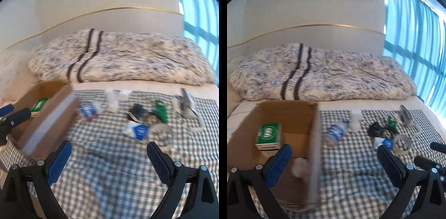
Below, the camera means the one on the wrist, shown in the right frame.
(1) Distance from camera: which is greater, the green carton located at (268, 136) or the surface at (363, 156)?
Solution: The surface at (363, 156).
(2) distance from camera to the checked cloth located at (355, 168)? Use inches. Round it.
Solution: 11 in.
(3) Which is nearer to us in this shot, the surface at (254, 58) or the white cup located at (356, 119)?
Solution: The white cup located at (356, 119).
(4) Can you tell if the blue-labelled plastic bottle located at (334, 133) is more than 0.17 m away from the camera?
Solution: Yes.
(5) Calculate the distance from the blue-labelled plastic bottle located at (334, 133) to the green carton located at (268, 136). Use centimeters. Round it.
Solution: 21 cm.
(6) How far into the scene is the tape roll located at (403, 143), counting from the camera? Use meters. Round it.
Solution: 0.36 m.
